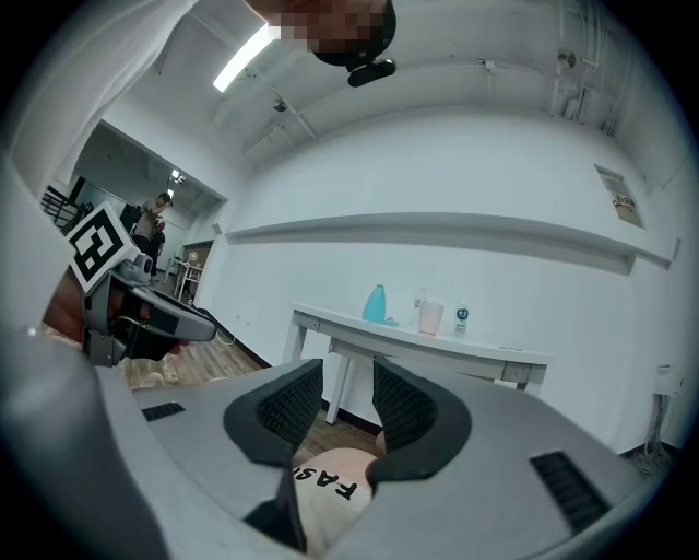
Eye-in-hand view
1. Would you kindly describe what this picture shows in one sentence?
A wide-angle view from a gripper shows its dark jaws around a pale object with black lettering, with a white table holding a few bottles and a cup against a white wall, and people in the background on the left.
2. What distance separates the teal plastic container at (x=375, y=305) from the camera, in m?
about 0.57 m
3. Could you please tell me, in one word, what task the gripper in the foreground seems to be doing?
Grasping
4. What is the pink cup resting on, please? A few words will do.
On the white table
